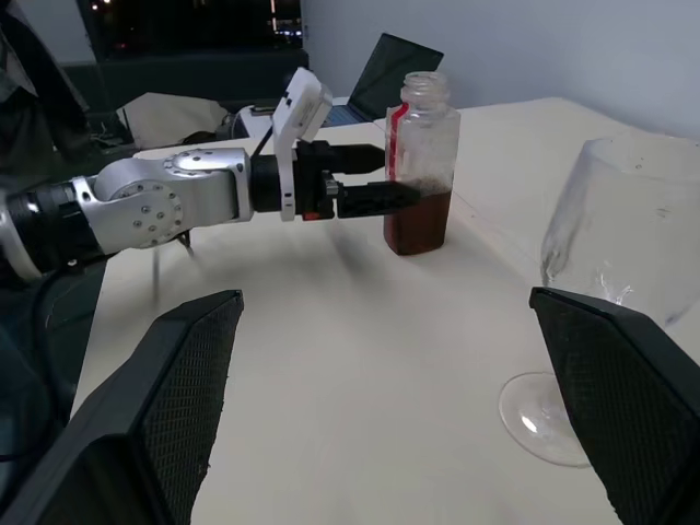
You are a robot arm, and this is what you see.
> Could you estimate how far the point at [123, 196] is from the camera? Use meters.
Somewhere near 0.292m.
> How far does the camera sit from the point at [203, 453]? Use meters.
0.076m from the camera.
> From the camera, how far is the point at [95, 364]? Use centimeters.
Looks like 29.9cm.
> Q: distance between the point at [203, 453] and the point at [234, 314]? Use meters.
approx 0.031m
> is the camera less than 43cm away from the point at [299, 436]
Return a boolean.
True
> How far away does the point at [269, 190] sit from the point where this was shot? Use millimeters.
About 338mm from the camera.
